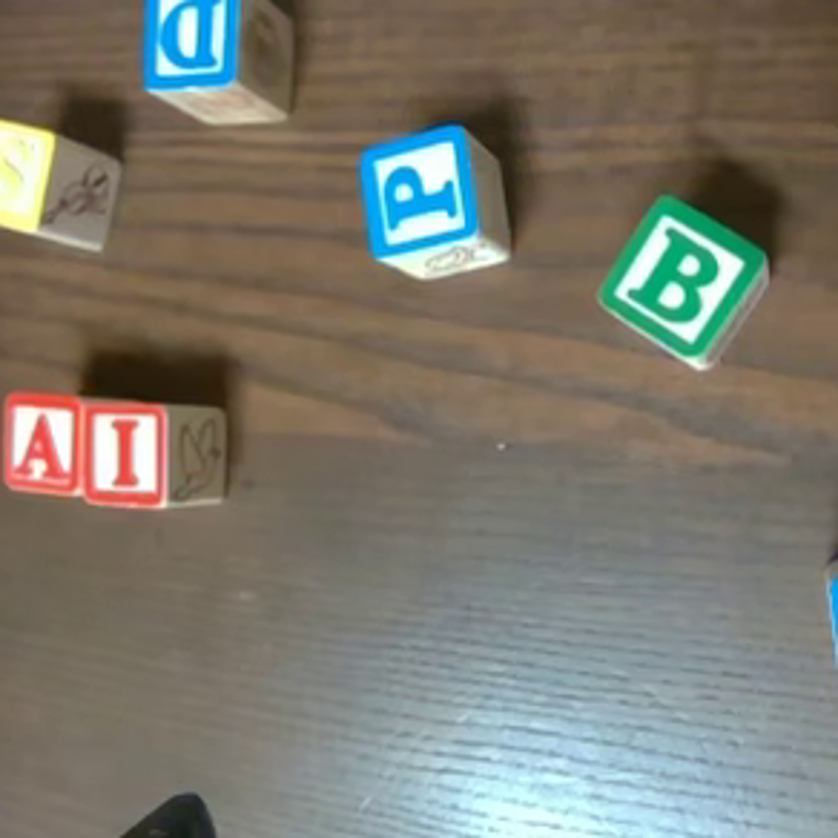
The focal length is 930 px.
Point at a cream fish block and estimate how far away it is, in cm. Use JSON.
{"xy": [41, 190], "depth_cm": 27.4}
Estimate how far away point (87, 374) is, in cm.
30.9
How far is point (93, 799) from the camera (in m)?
0.320
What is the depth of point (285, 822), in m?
0.298
